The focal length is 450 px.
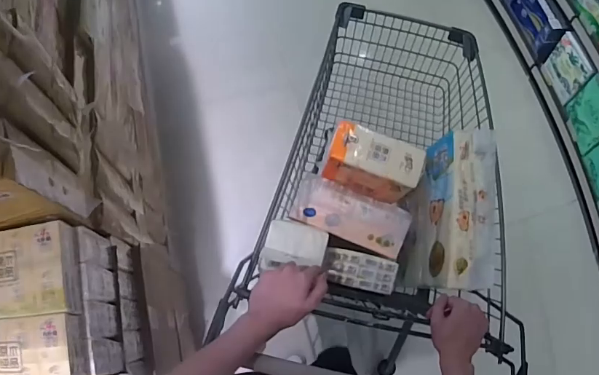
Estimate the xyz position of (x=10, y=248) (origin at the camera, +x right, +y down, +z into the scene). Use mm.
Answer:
(-456, 103, 604)

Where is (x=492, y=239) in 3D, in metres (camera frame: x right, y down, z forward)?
(0.383, 0.098, 0.816)

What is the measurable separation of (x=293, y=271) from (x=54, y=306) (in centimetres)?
36.7

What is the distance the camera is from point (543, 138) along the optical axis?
1.746 meters

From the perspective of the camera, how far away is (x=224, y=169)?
1718 millimetres

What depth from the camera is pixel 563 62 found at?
1655mm

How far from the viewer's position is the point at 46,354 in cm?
55.7

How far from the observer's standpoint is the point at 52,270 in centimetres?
60.3

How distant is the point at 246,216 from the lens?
5.523 feet

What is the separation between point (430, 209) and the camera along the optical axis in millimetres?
919

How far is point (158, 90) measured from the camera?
1.744 m

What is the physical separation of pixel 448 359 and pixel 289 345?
920mm

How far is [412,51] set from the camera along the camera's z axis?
1130 millimetres

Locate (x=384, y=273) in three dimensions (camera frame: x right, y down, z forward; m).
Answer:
(0.171, 0.166, 0.862)
